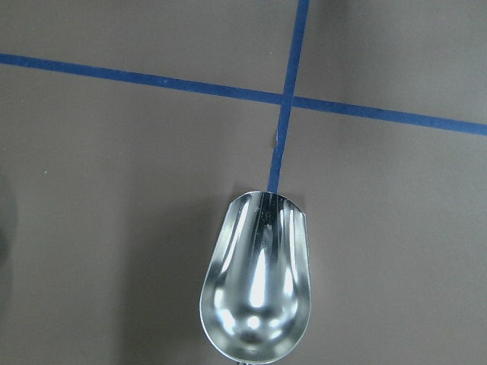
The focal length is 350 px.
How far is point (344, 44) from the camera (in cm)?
32.6
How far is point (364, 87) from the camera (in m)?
0.33
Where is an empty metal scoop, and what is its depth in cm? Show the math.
Pixel: (256, 304)
Opposite edges: (209, 263), (310, 293)
Apparent size = sqrt((310 - 209)^2 + (293 - 263)^2) = 105 px
Physical size ≈ 9.4 cm
Depth = focal length * physical size / apparent size = 350 * 9.4 / 105 = 31.3 cm
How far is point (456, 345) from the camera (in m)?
0.34
